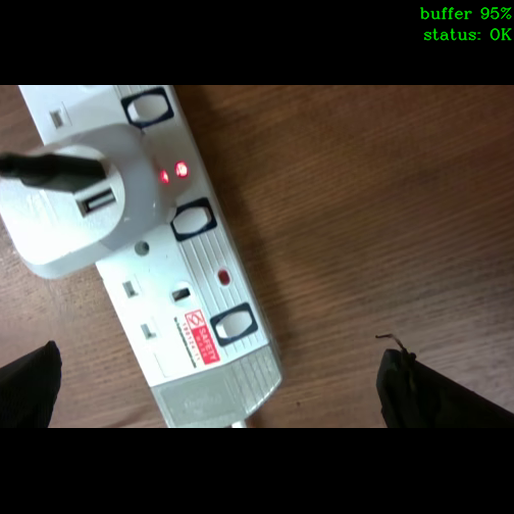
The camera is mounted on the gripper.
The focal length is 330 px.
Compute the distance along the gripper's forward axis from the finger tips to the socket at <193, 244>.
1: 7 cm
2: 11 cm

1

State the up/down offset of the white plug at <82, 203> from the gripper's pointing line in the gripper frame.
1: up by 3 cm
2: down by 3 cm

1

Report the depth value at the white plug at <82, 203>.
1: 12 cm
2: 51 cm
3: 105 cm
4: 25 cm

1

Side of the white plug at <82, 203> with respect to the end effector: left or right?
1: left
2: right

1

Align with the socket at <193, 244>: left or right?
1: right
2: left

2

